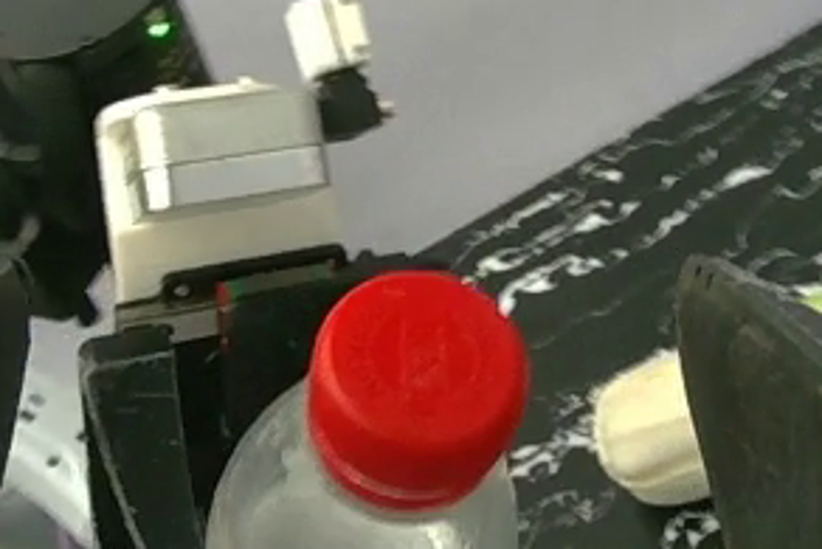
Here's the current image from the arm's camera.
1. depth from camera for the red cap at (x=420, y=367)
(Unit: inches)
The red cap at (x=420, y=367) sits about 6.2 inches away.
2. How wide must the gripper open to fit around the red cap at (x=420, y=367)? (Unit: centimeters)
Probably around 3.1 centimeters.
